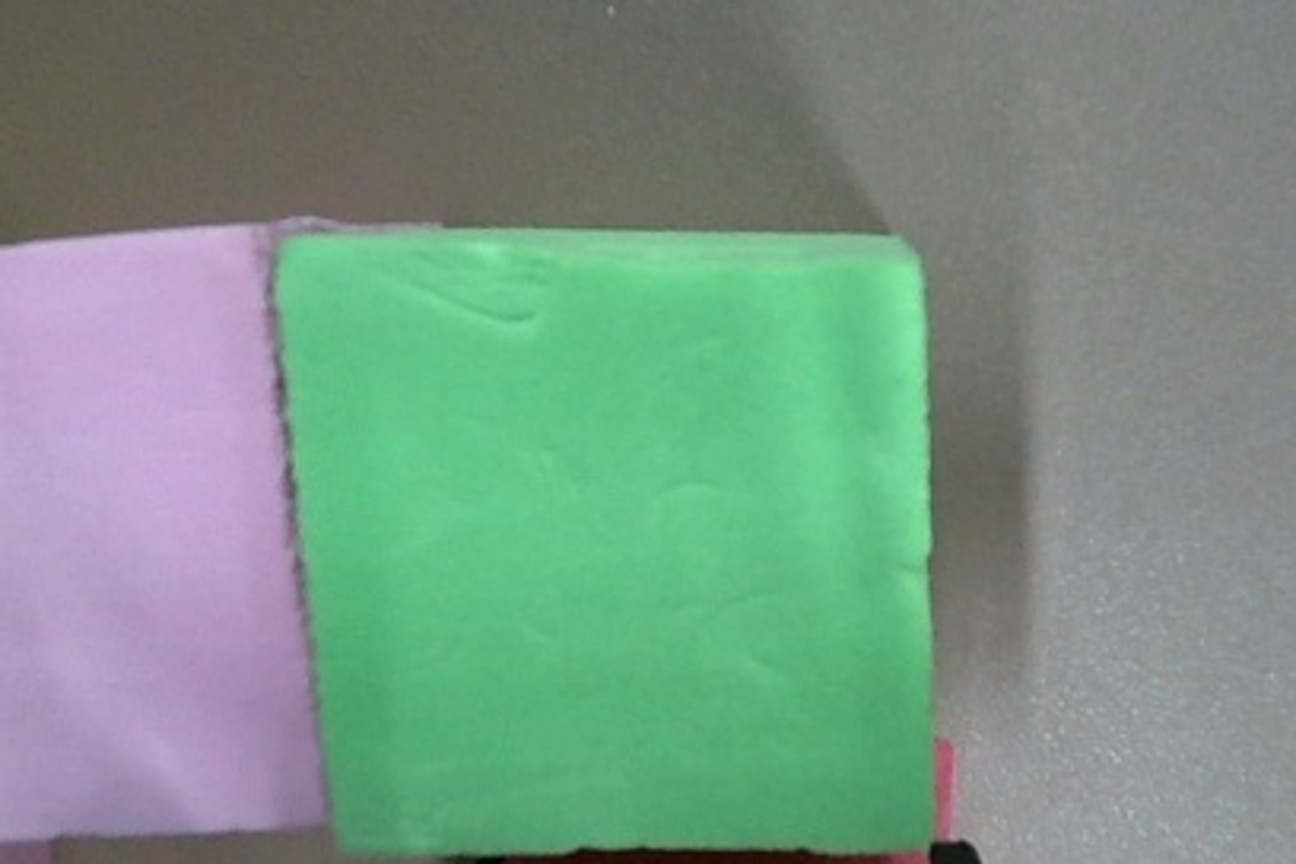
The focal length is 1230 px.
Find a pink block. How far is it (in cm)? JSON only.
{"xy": [46, 608], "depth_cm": 11.7}
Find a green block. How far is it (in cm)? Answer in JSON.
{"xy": [617, 471], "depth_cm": 11.5}
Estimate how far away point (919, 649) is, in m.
0.117
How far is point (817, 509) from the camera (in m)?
0.115
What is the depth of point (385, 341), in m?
0.113
